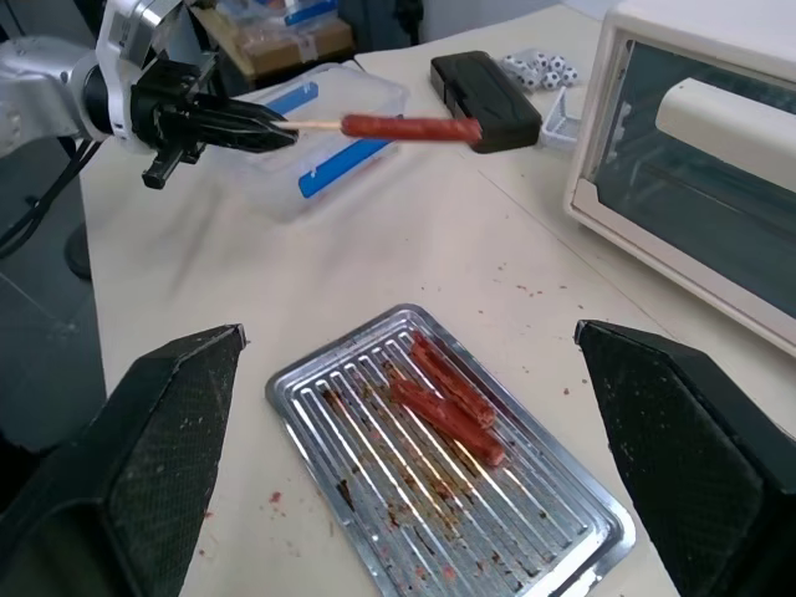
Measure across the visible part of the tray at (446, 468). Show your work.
Physical size: about 13.8 cm
Edge pixels: (360, 553), (515, 401)
Apparent size = sqrt((515 - 360)^2 + (553 - 401)^2) = 217 px
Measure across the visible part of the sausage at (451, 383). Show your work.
Physical size: about 8.1 cm
Edge pixels: (413, 344), (491, 424)
Apparent size = sqrt((491 - 413)^2 + (424 - 344)^2) = 112 px
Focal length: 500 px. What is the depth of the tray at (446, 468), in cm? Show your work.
Depth = focal length * physical size / apparent size = 500 * 13.8 / 217 = 31.8 cm
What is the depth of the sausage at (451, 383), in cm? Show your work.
Depth = focal length * physical size / apparent size = 500 * 8.1 / 112 = 36.2 cm
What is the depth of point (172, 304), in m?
0.428
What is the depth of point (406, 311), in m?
0.397
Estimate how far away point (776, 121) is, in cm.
25.8
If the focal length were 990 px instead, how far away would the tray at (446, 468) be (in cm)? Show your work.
Depth = focal length * physical size / apparent size = 990 * 13.8 / 217 = 63.0 cm
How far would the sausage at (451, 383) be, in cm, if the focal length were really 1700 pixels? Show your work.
Depth = focal length * physical size / apparent size = 1700 * 8.1 / 112 = 122.9 cm
